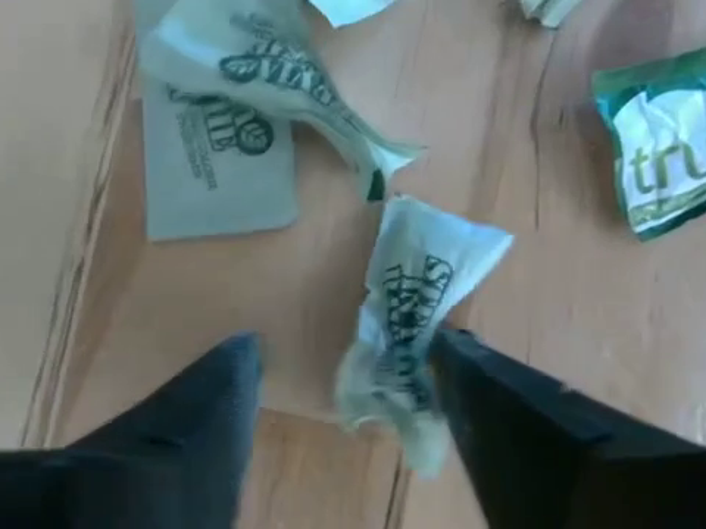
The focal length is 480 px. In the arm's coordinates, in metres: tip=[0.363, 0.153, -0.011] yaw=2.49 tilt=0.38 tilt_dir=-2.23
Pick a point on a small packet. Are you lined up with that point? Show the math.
Small packet: pixel (439, 252)
Where the gripper would land: (353, 347)
Error right in the picture: about 0.014 m
Error up in the picture: about 0.021 m
Picture right, in the arm's axes = (cos(yaw), sin(yaw)) = (cos(2.49), sin(2.49)) = (-0.795, 0.606)
Picture up, in the arm's axes = (-sin(yaw), cos(yaw)) = (-0.606, -0.795)
Move = error right * picture right + error up * picture up = 0.014 * (-0.795, 0.606) + 0.021 * (-0.606, -0.795) = (-0.024, -0.008) m
Target = tip + move = (0.363, 0.153) + (-0.024, -0.008) = (0.339, 0.145) m
Distance to move = sqrt((-0.024)^2 + (-0.008)^2) = 0.025 m
Lined up (within 0.02 m)? 0.025 >= 0.02, so no
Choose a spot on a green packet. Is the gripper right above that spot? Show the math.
Green packet: pixel (684, 105)
Where the gripper would land: (353, 347)
Error right in the picture: about 0.066 m
Error up in the picture: about 0.052 m
Picture right, in the arm's axes = (cos(yaw), sin(yaw)) = (cos(2.49), sin(2.49)) = (-0.795, 0.606)
Picture up, in the arm's axes = (-sin(yaw), cos(yaw)) = (-0.606, -0.795)
Move = error right * picture right + error up * picture up = 0.066 * (-0.795, 0.606) + 0.052 * (-0.606, -0.795) = (-0.084, -0.001) m
Target = tip + move = (0.363, 0.153) + (-0.084, -0.001) = (0.279, 0.152) m
Distance to move = sqrt((-0.084)^2 + (-0.001)^2) = 0.084 m
Lined up (within 0.02 m)? 0.084 >= 0.02, so no
